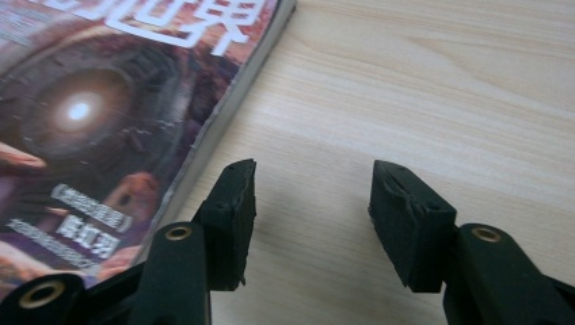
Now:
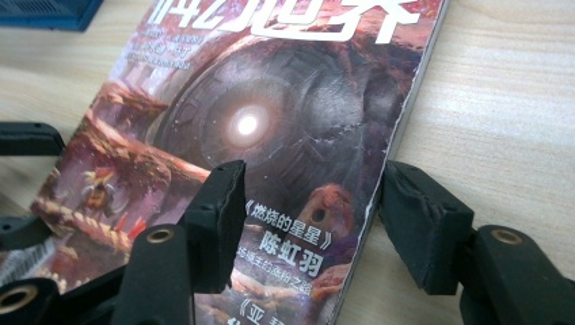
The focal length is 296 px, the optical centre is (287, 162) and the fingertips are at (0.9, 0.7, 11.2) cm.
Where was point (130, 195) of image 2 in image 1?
out of view
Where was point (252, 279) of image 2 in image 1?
[39, 263]
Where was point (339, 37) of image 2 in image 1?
[184, 43]
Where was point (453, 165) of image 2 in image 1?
[258, 157]
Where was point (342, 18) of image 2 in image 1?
[190, 27]
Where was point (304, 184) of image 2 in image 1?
[119, 171]
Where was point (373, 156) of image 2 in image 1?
[183, 149]
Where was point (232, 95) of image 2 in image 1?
[70, 80]
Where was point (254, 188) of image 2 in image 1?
[69, 173]
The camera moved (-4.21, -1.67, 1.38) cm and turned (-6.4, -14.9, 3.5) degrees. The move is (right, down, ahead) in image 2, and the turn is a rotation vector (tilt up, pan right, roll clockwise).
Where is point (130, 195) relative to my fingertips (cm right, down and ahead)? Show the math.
In image 1: out of view, so can't triangulate
Estimated depth: about 14.7 cm
Right of the camera = (x - centre x) * depth / focal length = (130 - 287) * 14.7 / 296 = -7.8 cm
Down from the camera = (y - centre y) * depth / focal length = (195 - 162) * 14.7 / 296 = 1.6 cm
From the fingertips = (right, down, depth) - fingertips = (-7.8, 1.6, 14.7) - (0.9, 0.7, 11.2) = (-8.7, 0.9, 3.5) cm
Between the fingers? no
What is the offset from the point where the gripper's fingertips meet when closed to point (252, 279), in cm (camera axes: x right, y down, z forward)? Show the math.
In image 1: (39, 263)
Lens distortion: small
With the camera's turn undone = (39, 263) rotated by (6.4, 14.9, -3.5) degrees = (158, 225)
Parallax in x = 158 - 252 = -94 px
Pixels from centre = 158 - 287 = -129 px
Depth = (focal length * move right - pixels from centre * move ahead) / parallax = (296 * (-4.21) - (-129) * 1.38) / (-94) = (-1246.16 - (-178.02)) / (-94) = -1068.14 / (-94) = 11.4 cm
Right of the camera = (x - centre x) * depth / focal length = (252 - 287) * 11.4 / 296 = -1.3 cm
Down from the camera = (y - centre y) * depth / focal length = (279 - 162) * 11.4 / 296 = 4.5 cm
From the fingertips = (right, down, depth) - fingertips = (-1.3, 4.5, 11.4) - (0.9, 0.7, 11.2) = (-2.2, 3.8, 0.2) cm
Between the fingers? no
